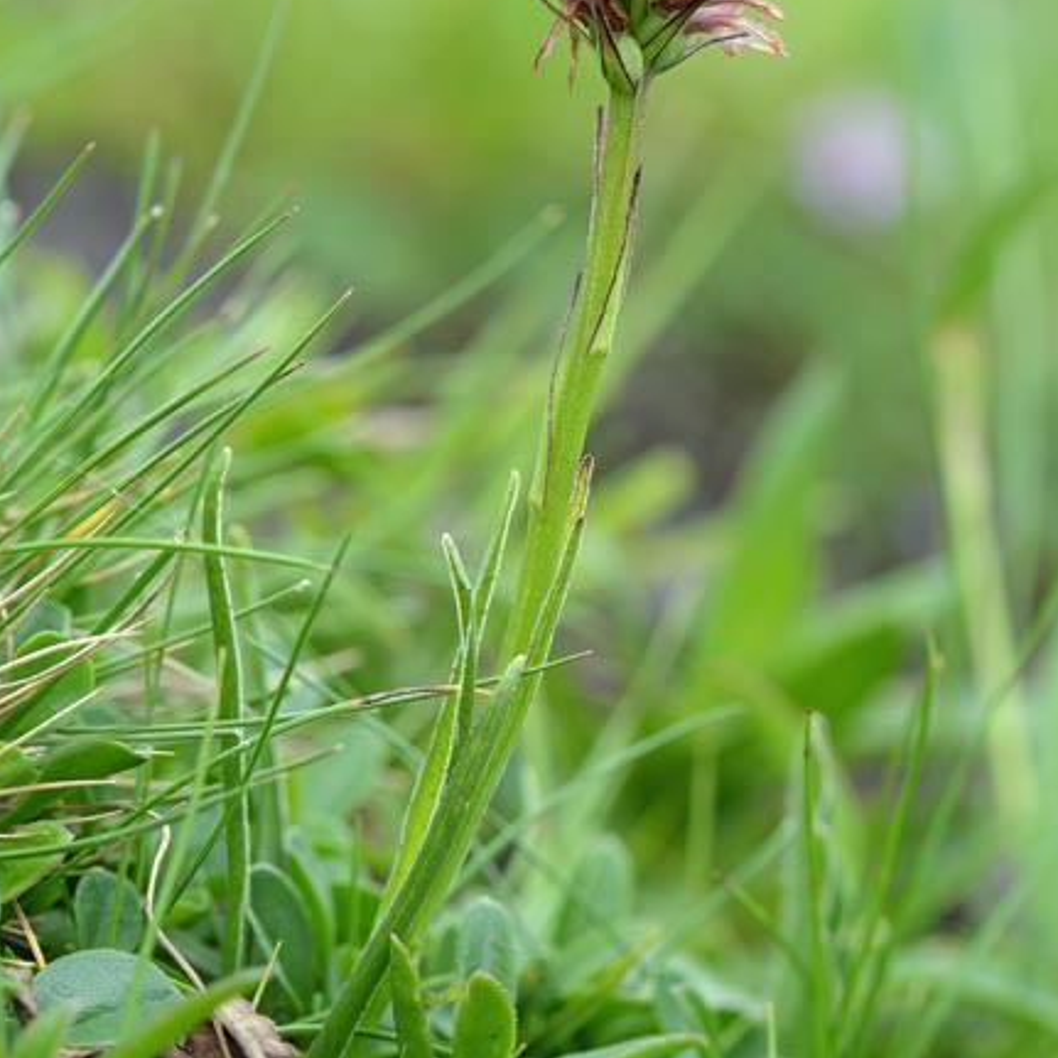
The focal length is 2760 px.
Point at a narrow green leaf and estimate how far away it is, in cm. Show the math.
Pixel: (227, 720)
Opposite edges: (222, 455), (241, 961)
Apparent size = √((241 − 222)² + (961 − 455)²) = 506 px
True size ≈ 4.0 cm
Distance = focal length × true size ÷ apparent size = 2760 × 4.0 ÷ 506 = 21.8 cm
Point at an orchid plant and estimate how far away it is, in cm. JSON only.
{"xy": [639, 15], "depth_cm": 20.4}
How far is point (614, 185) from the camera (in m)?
0.207
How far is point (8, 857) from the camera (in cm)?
21.1
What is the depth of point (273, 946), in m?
0.227
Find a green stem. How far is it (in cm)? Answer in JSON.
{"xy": [526, 610], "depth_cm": 21.2}
